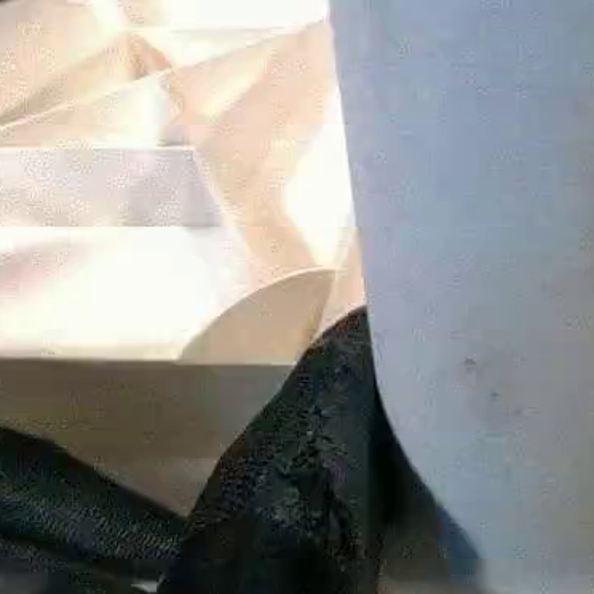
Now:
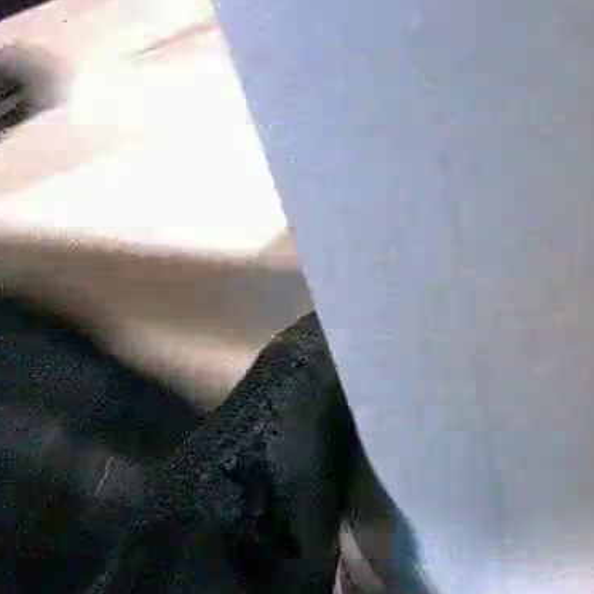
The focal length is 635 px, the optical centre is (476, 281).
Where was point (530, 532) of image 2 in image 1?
moved
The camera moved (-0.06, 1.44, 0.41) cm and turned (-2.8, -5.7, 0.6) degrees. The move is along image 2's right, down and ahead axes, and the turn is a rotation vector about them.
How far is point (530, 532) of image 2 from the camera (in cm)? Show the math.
Same point in image 1: it moved, so can't triangulate
Depth by eye ≈ 7.6 cm
